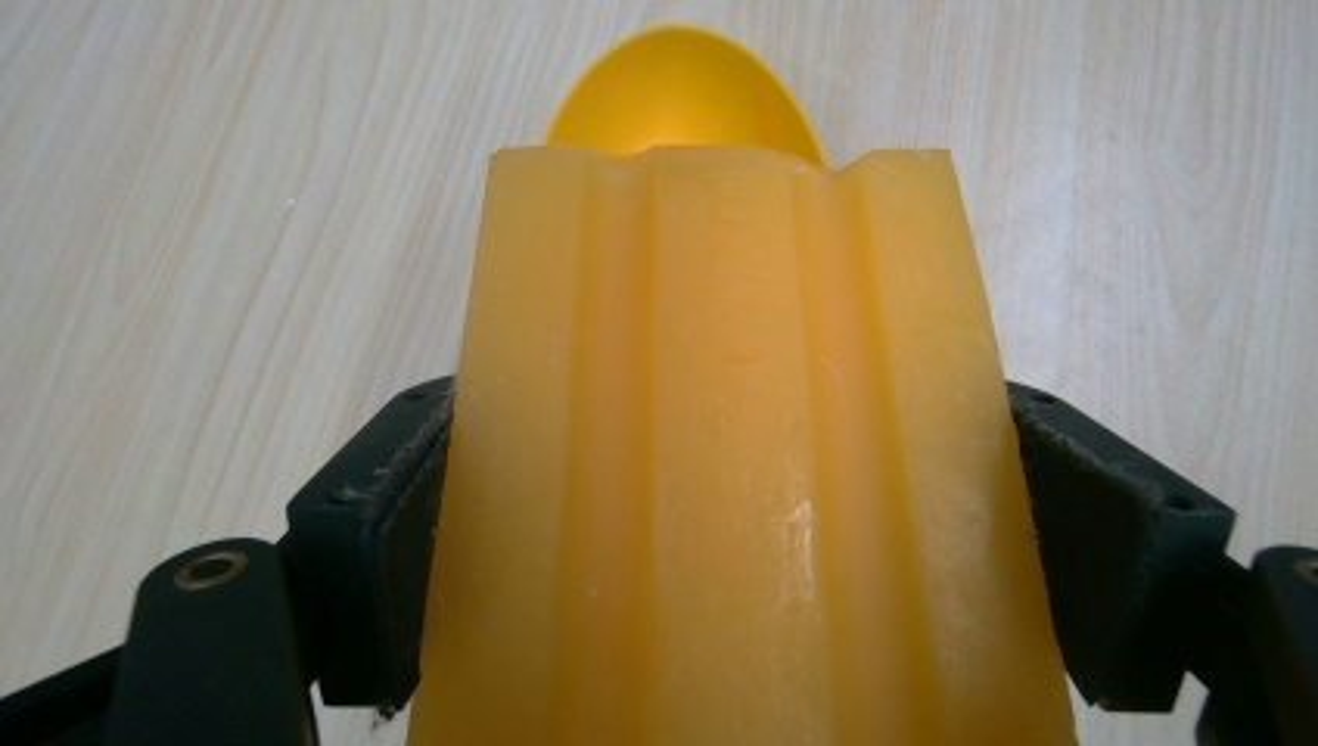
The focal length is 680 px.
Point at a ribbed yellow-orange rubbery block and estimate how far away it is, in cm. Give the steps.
Pixel: (738, 557)
Endpoints: (452, 447), (1014, 447)
Apparent span = 1014 − 452 = 562 px
True span ≈ 6.6 cm
Depth = focal length × true span / apparent span = 680 × 6.6 / 562 = 8.0 cm
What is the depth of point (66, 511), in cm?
22.5
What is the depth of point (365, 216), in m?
0.240
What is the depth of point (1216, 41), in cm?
22.2
